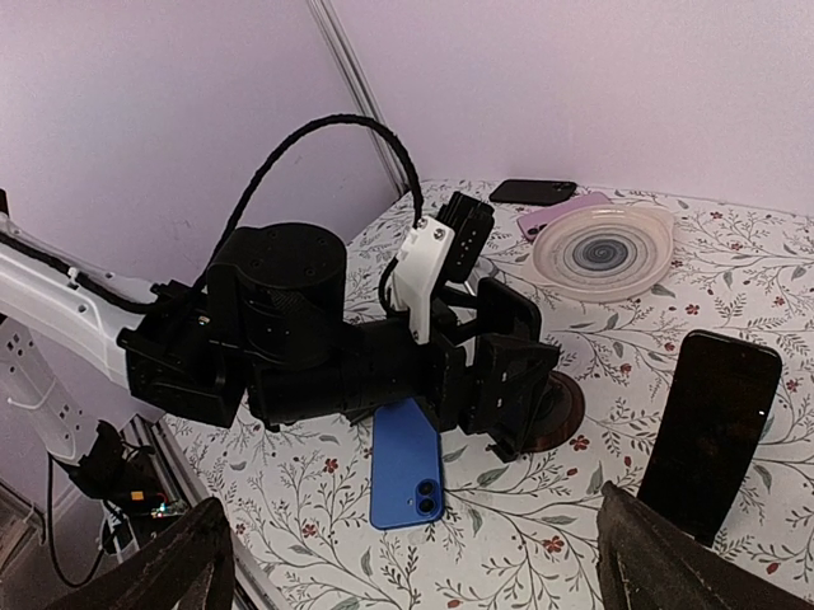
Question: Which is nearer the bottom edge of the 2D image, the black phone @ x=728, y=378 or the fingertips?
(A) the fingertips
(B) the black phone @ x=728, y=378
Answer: A

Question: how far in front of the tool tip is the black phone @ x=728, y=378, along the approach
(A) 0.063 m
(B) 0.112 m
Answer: B

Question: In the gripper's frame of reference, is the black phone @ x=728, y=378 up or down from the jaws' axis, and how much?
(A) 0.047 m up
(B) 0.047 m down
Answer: B

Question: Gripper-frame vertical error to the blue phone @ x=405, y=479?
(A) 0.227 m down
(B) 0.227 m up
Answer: A

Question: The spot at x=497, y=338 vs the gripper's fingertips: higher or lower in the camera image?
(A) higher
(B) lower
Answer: A

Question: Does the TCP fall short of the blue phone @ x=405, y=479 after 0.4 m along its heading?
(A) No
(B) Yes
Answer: A

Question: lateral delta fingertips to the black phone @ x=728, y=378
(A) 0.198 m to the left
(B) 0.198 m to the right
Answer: B

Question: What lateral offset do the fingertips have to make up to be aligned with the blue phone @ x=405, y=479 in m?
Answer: 0.004 m to the left

